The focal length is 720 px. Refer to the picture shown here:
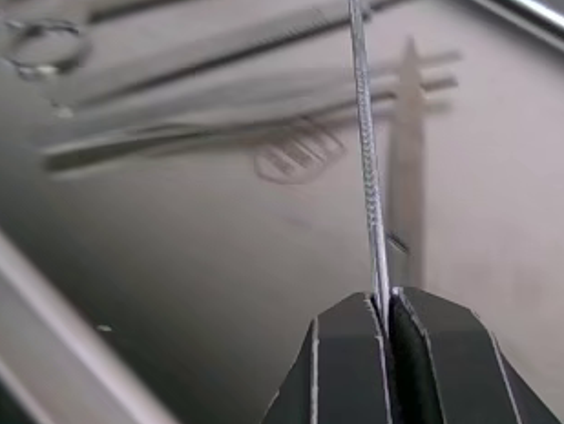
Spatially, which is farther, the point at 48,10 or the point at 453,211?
the point at 48,10

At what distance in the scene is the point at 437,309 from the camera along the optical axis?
0.08 meters

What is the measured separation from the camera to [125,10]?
23.9 cm

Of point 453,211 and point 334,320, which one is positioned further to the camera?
point 453,211

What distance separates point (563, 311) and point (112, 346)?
103 mm

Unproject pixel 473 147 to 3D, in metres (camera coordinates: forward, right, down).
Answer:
(0.197, 0.052, -0.017)

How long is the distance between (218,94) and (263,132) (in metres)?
0.02

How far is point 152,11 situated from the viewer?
0.780 feet

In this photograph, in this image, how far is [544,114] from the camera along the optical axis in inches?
8.00

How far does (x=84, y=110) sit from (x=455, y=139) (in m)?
0.10

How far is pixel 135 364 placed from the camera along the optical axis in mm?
156

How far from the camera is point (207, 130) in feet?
0.67

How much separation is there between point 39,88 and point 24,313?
8.0 cm

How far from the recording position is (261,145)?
0.20 m

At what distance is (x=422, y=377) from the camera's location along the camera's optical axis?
70mm

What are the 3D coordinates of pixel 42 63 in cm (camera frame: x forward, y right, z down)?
(22.3, -7.1, -4.4)

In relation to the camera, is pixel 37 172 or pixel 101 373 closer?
pixel 101 373
